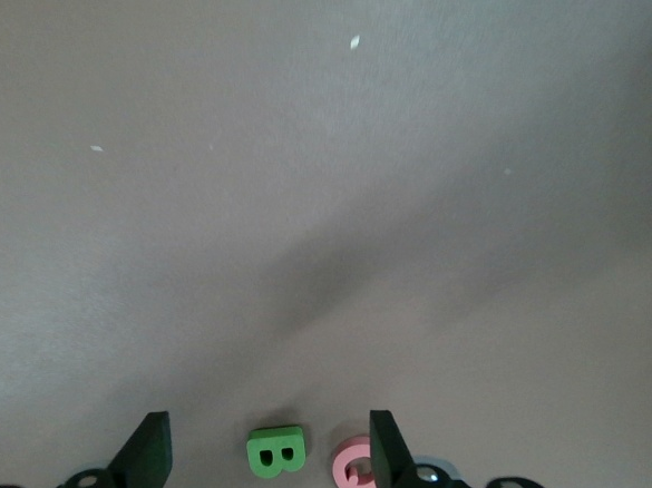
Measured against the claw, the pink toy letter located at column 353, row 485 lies right.
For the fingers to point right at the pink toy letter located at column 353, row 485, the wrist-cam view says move down.
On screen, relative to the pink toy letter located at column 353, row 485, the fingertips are higher.
